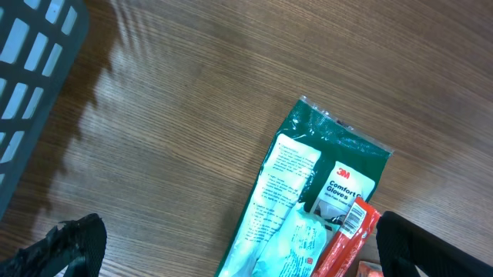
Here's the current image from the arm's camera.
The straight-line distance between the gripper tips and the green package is 196 mm.
